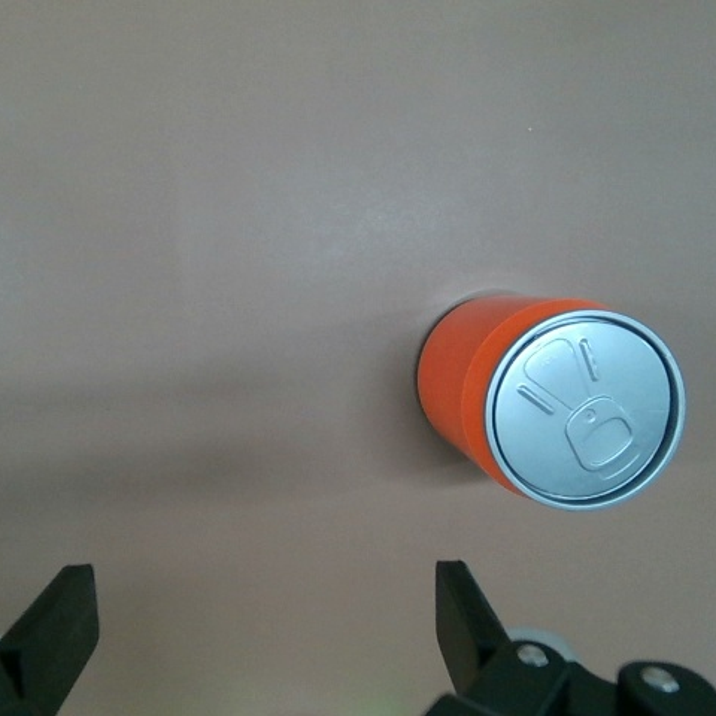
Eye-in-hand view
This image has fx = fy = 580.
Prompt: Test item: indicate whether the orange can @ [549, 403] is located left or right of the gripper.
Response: right

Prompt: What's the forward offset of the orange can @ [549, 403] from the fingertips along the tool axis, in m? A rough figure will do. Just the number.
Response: 0.29

